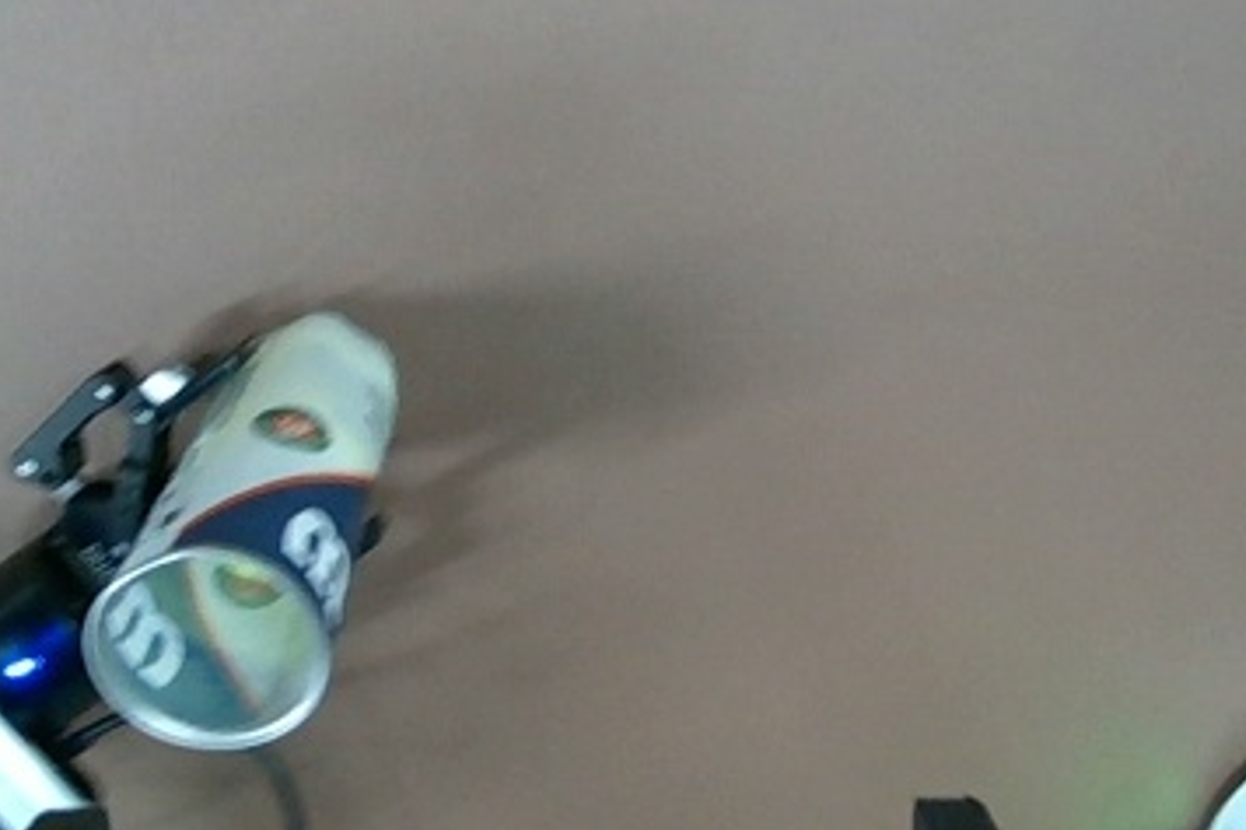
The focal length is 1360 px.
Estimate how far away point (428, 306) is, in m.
0.614
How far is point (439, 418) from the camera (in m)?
0.635
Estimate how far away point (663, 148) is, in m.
0.586
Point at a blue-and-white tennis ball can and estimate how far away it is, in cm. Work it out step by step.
Location: (215, 632)
Edge pixels: (169, 481), (345, 583)
Apparent size = sqrt((345 - 169)**2 + (583 - 481)**2) = 203 px
Real size ~ 7.0 cm
Distance from the camera = focal length * real size / apparent size = 1360 * 7.0 / 203 = 46.9 cm
